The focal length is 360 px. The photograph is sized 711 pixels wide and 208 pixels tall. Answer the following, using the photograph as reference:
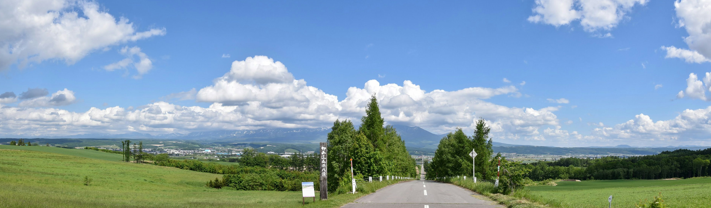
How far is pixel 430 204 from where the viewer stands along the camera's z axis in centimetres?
1419

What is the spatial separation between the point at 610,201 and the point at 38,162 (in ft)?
345

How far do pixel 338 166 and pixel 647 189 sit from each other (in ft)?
102

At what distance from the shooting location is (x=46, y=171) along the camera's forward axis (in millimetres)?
68586

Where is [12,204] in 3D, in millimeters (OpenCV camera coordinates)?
(-11647, 3427, 12345)

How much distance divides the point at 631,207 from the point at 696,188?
903 inches

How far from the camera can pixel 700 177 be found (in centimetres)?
6680

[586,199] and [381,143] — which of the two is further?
[381,143]

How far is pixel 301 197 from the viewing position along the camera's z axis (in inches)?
1794

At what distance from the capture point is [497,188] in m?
18.9

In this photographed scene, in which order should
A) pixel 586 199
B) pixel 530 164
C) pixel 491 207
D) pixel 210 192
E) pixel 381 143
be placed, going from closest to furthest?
pixel 491 207, pixel 530 164, pixel 586 199, pixel 381 143, pixel 210 192

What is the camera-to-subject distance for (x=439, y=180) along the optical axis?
52.0m

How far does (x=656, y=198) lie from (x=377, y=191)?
17.2 meters

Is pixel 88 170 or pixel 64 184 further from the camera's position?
pixel 88 170

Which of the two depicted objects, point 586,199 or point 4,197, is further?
point 586,199

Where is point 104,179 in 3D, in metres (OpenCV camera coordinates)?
(-47.95, 14.42, 69.33)

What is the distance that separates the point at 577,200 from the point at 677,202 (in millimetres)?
7788

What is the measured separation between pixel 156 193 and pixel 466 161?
149 feet

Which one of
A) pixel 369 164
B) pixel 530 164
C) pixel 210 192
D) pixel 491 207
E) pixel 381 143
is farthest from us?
pixel 210 192

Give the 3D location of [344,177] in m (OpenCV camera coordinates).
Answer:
(-0.88, 5.75, 28.08)

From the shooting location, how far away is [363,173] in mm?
37871

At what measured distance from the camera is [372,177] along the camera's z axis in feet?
121

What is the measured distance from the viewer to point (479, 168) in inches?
1926
